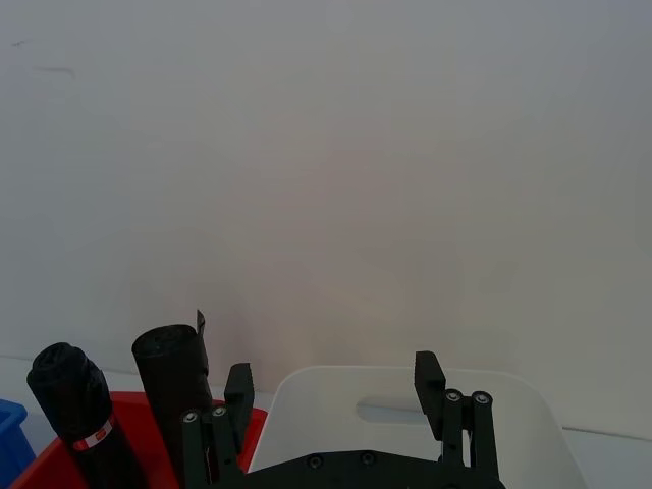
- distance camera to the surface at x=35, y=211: 42.0 cm
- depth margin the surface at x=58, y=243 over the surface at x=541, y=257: 11.2 cm
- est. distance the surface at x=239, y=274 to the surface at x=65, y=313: 24.9 cm
